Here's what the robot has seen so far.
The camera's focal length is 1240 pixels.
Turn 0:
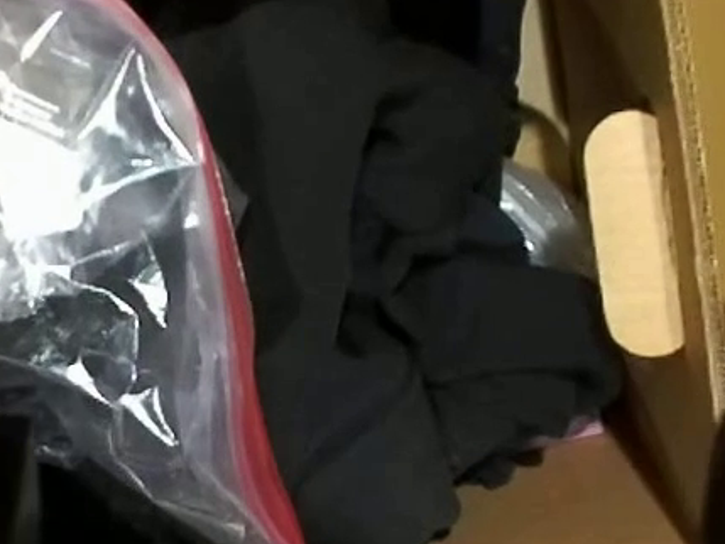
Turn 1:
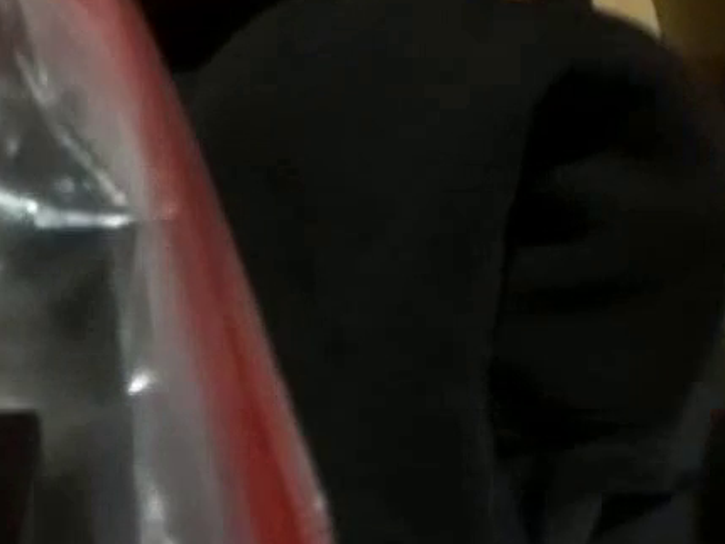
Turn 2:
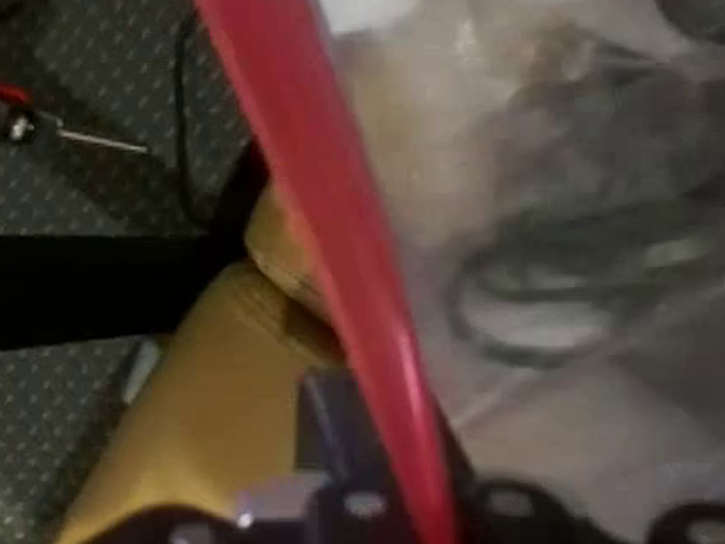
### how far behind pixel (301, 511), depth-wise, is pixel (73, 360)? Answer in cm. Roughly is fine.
Around 132 centimeters.

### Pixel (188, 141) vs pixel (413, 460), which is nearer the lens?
Pixel (413, 460).

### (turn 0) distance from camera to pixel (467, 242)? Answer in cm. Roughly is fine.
Around 56 centimeters.

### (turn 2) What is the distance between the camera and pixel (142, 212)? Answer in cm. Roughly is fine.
Around 139 centimeters.

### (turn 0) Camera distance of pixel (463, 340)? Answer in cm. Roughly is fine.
Around 56 centimeters.

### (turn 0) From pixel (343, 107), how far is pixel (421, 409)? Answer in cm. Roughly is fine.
Around 15 centimeters.

